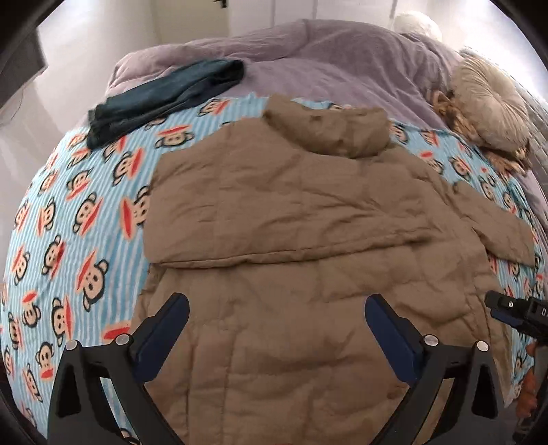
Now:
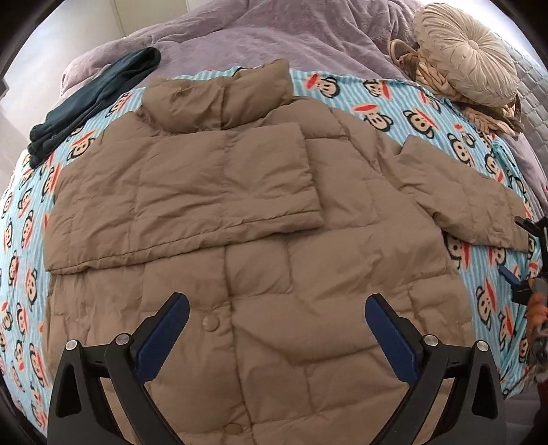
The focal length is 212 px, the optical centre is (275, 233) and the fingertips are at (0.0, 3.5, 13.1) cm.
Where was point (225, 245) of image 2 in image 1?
[384, 248]
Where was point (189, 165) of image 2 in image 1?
[345, 183]
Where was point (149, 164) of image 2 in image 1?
[307, 173]
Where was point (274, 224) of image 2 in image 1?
[412, 234]
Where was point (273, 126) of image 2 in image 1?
[391, 165]
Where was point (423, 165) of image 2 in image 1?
[470, 202]
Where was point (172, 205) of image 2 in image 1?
[342, 213]
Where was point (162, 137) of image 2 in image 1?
[304, 152]
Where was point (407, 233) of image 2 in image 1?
[470, 247]
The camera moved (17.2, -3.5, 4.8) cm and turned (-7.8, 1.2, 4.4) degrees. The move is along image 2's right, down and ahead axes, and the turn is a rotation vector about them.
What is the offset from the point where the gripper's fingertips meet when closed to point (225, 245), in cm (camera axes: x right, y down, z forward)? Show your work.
In image 1: (384, 248)
Lens distortion: too large to triangulate
Depth by eye ≈ 18.8 cm
Right of the camera = (x - centre x) × depth / focal length = (225 - 275) × 18.8 / 212 = -4.4 cm
Down from the camera = (y - centre y) × depth / focal length = (245 - 233) × 18.8 / 212 = 1.1 cm
Offset = (right, down, depth) - fingertips = (-4.4, 1.1, 18.8) - (0.0, 3.5, 13.1) = (-4.4, -2.4, 5.7) cm
Between the fingers? no
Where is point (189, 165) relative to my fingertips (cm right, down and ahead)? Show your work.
In image 1: (345, 183)
Lens distortion: too large to triangulate
Depth by eye ≈ 20.4 cm
Right of the camera ≈ -9.2 cm
Down from the camera ≈ -7.3 cm
Offset = (right, down, depth) - fingertips = (-9.2, -7.3, 20.4) - (0.0, 3.5, 13.1) = (-9.2, -10.8, 7.3) cm
Between the fingers? no
